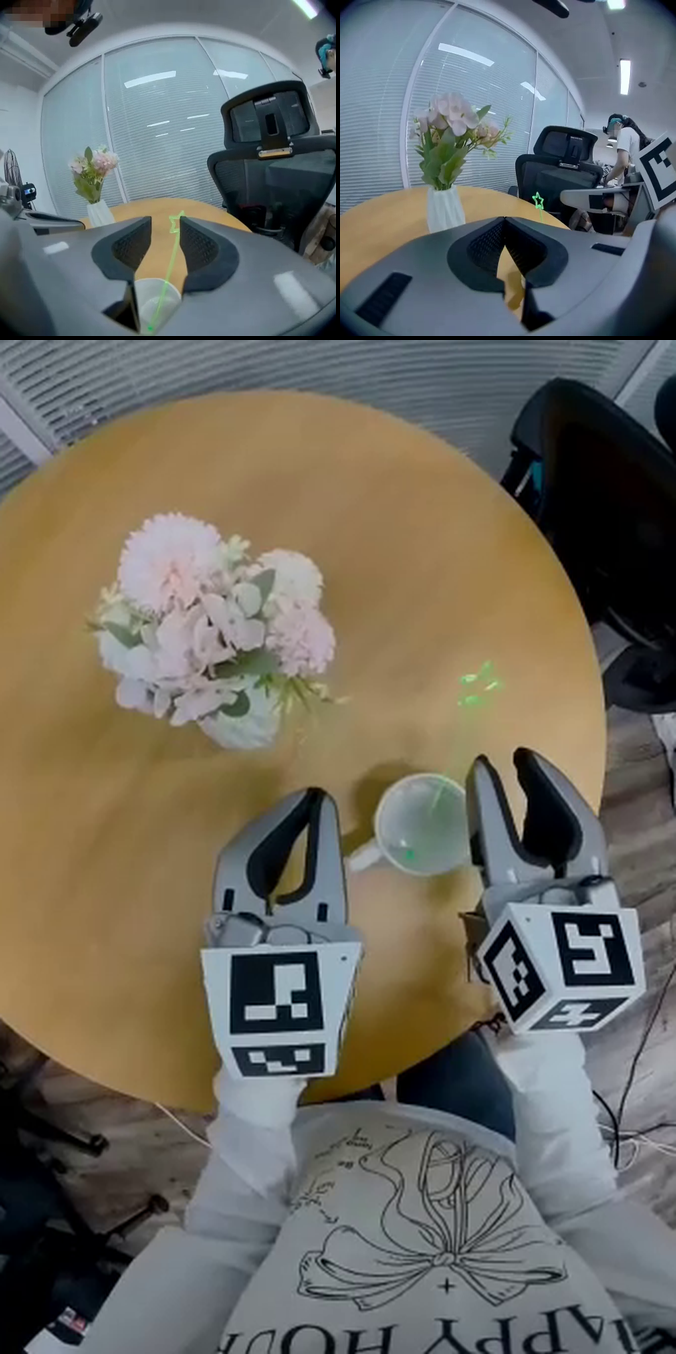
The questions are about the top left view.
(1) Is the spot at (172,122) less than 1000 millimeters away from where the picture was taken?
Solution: yep
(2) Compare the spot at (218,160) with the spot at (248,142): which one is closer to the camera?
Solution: spot at (248,142)
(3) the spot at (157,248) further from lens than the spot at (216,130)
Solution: nope
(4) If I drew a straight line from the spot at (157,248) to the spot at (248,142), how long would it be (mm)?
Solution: 461
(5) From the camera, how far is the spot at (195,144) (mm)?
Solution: 758
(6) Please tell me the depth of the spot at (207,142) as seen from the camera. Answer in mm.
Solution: 758
